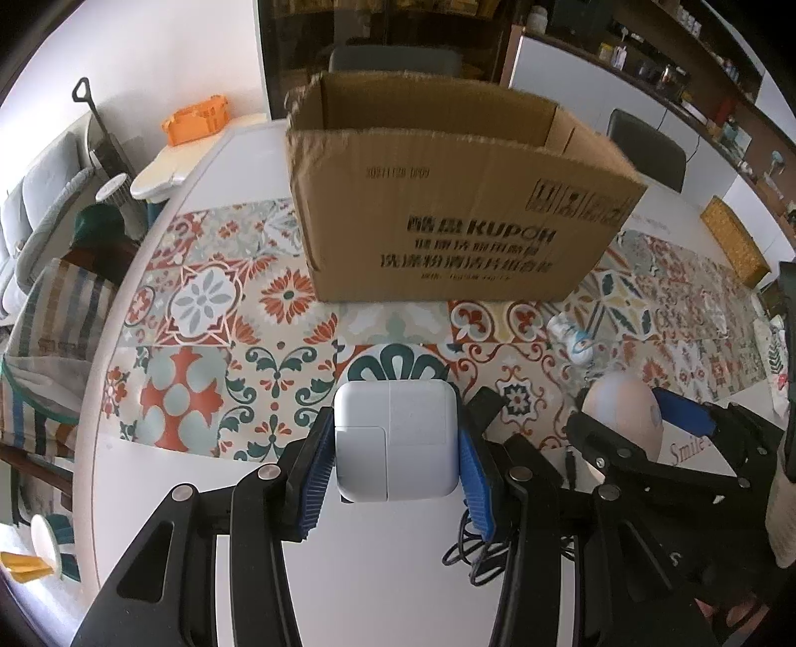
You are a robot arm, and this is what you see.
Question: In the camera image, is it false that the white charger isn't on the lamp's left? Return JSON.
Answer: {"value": "yes"}

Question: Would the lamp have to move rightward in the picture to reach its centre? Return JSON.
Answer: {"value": "no"}

